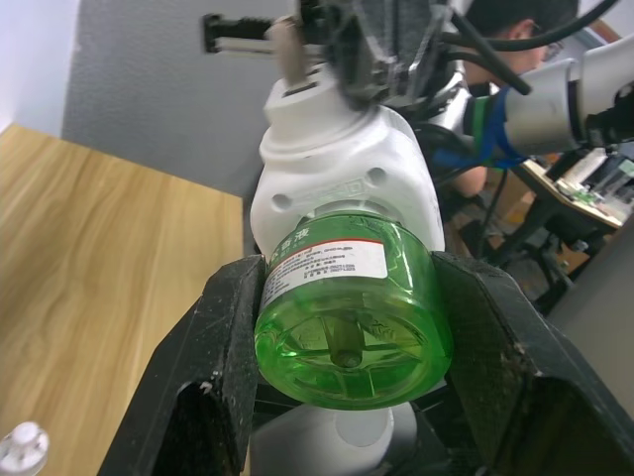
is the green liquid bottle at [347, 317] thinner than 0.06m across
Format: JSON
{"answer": true}

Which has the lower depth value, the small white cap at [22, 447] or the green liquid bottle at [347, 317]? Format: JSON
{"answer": "green liquid bottle"}

